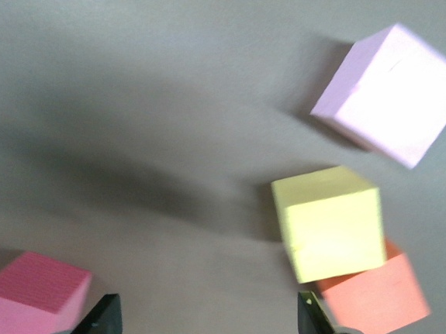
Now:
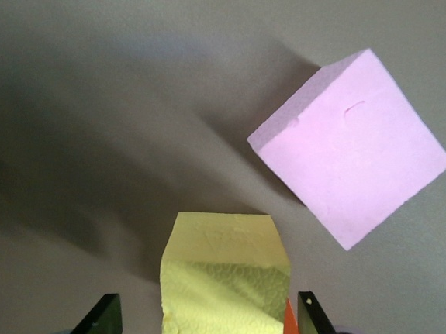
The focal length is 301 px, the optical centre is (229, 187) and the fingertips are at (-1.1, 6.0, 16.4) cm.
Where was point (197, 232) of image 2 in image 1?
[296, 188]
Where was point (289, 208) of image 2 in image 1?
[354, 156]
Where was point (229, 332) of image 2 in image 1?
[344, 247]
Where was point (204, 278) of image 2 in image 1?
[317, 212]
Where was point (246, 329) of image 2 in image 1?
[355, 243]
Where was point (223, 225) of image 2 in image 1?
[311, 180]
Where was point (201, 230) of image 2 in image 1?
[298, 187]
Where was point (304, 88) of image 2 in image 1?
[347, 63]
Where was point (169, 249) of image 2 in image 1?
[282, 201]
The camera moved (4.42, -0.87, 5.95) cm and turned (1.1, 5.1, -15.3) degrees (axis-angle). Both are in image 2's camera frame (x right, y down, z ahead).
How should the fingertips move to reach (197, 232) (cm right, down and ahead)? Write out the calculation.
Match in image 1: (296, 188)
Lens distortion: small
Corrected for the turn = (296, 188) rotated by (-1.1, -5.1, 15.3) degrees = (265, 208)
Shift in x = 265 − 197 = 68 px
Pixels from centre = 265 − 229 = 36 px
Depth = (focal length × move right − pixels from centre × move ahead) / shift = (301 × 4.42 − 36 × 5.95) / 68 = (1330.42 − 214.2) / 68 = 1116.22 / 68 = 16.4 cm
Right of the camera = (x − centre x) × depth / focal length = (197 − 229) × 16.4 / 301 = -1.7 cm
Down from the camera = (y − centre y) × depth / focal length = (232 − 187) × 16.4 / 301 = 2.5 cm
Offset = (right, down, depth) − fingertips = (-1.7, 2.5, 16.4) − (-1.1, 6.0, 16.4) = (-0.6, -3.5, 0.0) cm
Is that point where the fingertips would close? no
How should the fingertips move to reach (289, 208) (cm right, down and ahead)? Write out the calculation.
Match in image 1: (354, 156)
Lens distortion: small
Corrected for the turn = (354, 156) rotated by (-1.1, -5.1, 15.3) degrees = (327, 192)
Shift in x = 327 − 289 = 38 px
Pixels from centre = 327 − 229 = 98 px
Depth = (focal length × move right − pixels from centre × move ahead) / shift = (301 × 4.42 − 98 × 5.95) / 38 = (1330.42 − 583.1) / 38 = 747.32 / 38 = 19.7 cm
Right of the camera = (x − centre x) × depth / focal length = (289 − 229) × 19.7 / 301 = 3.9 cm
Down from the camera = (y − centre y) × depth / focal length = (208 − 187) × 19.7 / 301 = 1.4 cm
Offset = (right, down, depth) − fingertips = (3.9, 1.4, 19.7) − (-1.1, 6.0, 16.4) = (5.0, -4.6, 3.3) cm
Is that point where the fingertips would close? no
